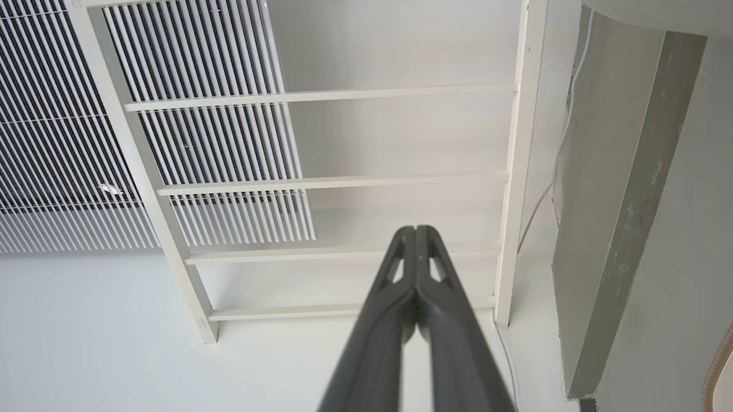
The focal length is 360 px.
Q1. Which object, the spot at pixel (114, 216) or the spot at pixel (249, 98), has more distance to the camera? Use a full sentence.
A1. Checking the spot at pixel (114, 216) against the spot at pixel (249, 98), the farther from the camera turns out to be the spot at pixel (114, 216).

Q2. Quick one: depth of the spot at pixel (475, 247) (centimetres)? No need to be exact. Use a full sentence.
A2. The camera is separated from the spot at pixel (475, 247) by 84 cm.

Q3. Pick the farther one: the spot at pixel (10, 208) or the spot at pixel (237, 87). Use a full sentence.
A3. Comparing how far the spot at pixel (10, 208) and the spot at pixel (237, 87) are from the camera, the farther is the spot at pixel (10, 208).

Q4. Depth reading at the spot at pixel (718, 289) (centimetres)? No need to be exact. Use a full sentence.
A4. Relative to the camera, the spot at pixel (718, 289) sits at a depth of 48 cm.

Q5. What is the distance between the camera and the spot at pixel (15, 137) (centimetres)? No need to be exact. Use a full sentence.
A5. From the look of it, the spot at pixel (15, 137) is 102 cm from the camera.

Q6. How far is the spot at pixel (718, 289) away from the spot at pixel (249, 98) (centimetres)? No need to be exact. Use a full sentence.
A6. The estimated distance from the spot at pixel (249, 98) to the spot at pixel (718, 289) is 90 cm.

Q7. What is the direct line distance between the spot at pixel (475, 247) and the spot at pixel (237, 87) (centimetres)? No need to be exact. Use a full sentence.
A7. The spot at pixel (237, 87) lies at a distance from the spot at pixel (475, 247) of about 64 cm.

